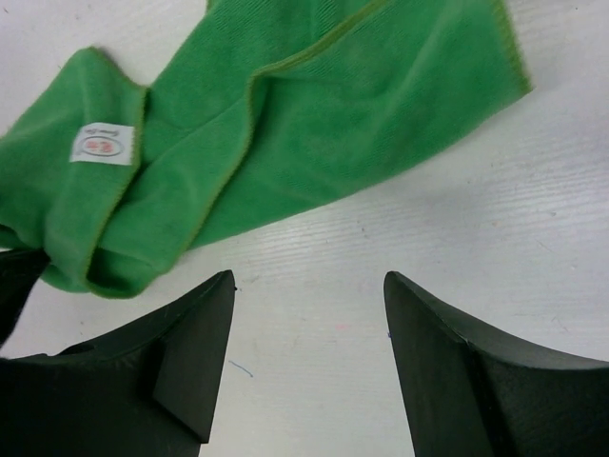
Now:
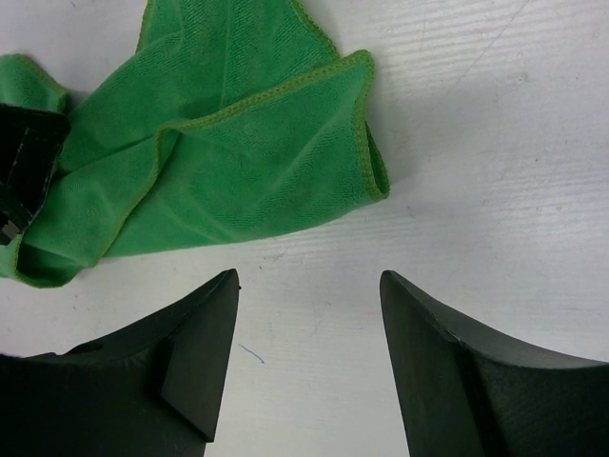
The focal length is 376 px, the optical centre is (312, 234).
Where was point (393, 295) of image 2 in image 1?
on the gripper
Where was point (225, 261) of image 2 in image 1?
hidden
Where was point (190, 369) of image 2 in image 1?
on the gripper
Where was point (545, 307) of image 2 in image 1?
[495, 313]
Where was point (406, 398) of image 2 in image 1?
on the gripper
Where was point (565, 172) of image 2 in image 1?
[496, 193]
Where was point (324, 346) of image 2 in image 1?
[305, 358]
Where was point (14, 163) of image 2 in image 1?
moved
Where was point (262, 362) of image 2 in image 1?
[251, 375]
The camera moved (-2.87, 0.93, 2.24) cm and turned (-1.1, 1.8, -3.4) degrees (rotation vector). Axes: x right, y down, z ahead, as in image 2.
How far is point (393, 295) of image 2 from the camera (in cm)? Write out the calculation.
In image 1: it moves with the camera, so can't triangulate
Estimated depth ≈ 12.6 cm
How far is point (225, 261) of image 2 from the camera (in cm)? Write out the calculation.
In image 1: hidden, so can't triangulate
Estimated depth ≈ 26.7 cm
